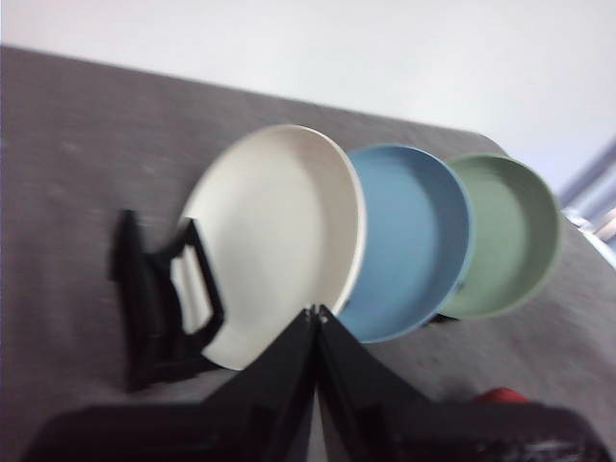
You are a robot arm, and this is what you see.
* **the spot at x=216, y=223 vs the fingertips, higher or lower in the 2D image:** higher
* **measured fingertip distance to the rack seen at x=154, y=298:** 8.8 in
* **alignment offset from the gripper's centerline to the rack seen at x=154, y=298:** left 4.6 in, down 3.4 in
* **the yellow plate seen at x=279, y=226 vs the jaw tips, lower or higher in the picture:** higher
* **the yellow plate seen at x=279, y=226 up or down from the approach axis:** down
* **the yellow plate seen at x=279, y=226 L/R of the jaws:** left
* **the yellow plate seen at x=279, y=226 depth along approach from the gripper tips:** 9.7 in
